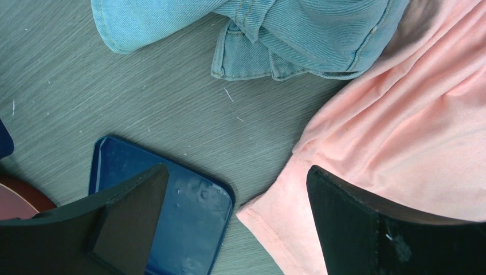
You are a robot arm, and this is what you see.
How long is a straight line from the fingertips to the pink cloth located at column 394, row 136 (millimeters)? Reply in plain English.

The Euclidean distance from the gripper fingertips to the pink cloth located at column 394, row 136 is 148 mm.

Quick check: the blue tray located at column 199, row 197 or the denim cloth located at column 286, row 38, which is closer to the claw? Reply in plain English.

Between the denim cloth located at column 286, row 38 and the blue tray located at column 199, row 197, the end-of-arm tool is nearest to the denim cloth.

